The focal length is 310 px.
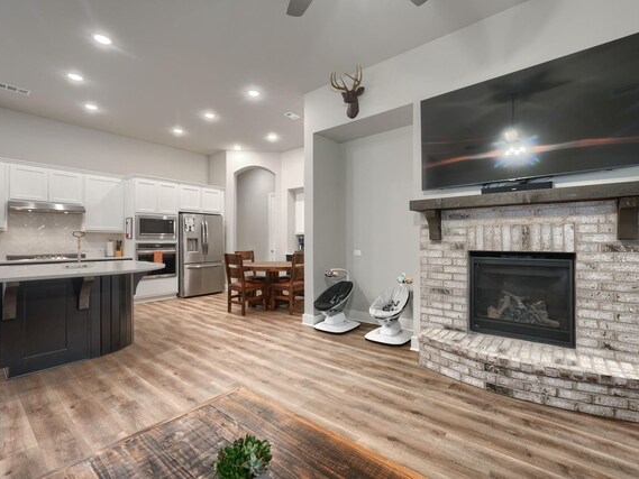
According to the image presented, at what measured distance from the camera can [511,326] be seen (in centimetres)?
276

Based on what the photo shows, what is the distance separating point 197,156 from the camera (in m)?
7.61

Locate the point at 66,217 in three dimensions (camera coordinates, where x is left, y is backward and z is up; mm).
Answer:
(4482, -5705, 400)

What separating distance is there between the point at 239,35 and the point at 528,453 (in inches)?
163

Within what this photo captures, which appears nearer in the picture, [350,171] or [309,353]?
[309,353]

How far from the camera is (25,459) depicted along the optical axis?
5.81ft

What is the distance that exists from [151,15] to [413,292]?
151 inches

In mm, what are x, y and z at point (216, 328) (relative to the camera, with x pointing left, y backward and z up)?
(1390, -4247, -1203)

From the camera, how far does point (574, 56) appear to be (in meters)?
2.33

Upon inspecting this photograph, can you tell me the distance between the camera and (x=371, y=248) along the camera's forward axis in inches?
172

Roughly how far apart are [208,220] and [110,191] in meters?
1.76

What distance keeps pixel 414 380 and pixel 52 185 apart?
20.3 feet

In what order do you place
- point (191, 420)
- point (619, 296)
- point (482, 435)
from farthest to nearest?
point (619, 296), point (482, 435), point (191, 420)

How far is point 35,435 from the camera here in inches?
78.0

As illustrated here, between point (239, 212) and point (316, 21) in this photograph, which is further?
point (239, 212)

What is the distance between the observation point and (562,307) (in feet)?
8.33

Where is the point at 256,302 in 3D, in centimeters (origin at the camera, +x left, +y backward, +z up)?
(106, -531, -107)

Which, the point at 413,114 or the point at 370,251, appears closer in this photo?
the point at 413,114

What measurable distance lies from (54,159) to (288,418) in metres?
6.54

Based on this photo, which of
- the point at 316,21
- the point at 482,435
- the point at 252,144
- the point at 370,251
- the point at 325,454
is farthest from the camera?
the point at 252,144

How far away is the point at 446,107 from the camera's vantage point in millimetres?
3009

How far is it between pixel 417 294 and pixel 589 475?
6.21 feet

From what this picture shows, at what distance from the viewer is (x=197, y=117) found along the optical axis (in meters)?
5.35
